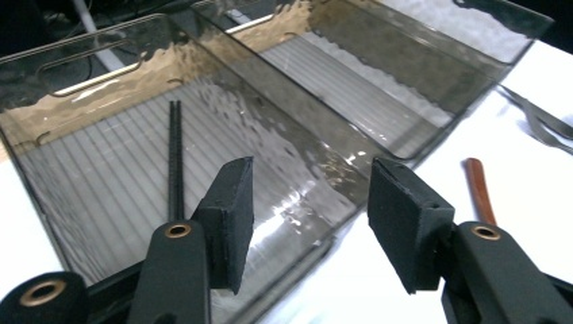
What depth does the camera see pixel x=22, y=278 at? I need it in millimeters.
201
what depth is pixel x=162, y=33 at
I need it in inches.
11.3
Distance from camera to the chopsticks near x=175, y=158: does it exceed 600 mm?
no
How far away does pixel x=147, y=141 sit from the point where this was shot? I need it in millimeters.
278
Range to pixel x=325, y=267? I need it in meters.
0.223
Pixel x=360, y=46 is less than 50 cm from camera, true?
yes
